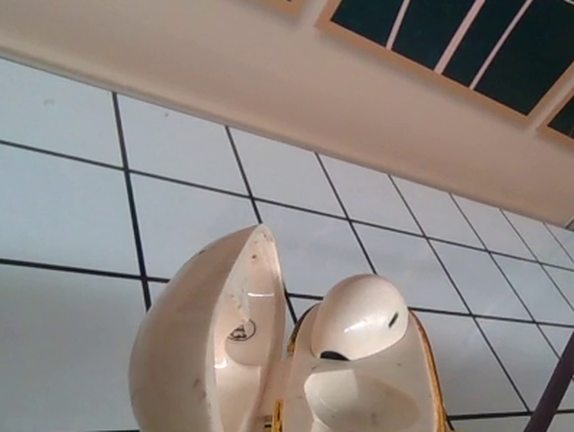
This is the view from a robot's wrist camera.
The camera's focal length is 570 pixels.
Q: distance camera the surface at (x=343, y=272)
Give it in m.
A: Depth: 0.453 m.
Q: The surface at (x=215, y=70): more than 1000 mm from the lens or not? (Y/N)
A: N
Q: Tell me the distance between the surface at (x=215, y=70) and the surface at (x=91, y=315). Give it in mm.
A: Looks like 301 mm.
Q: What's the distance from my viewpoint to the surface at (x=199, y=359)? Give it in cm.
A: It's about 6.3 cm away.
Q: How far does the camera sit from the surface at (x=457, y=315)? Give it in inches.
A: It's 19.2 in away.
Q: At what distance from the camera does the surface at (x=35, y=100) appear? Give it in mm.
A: The camera is 423 mm from the surface at (x=35, y=100).
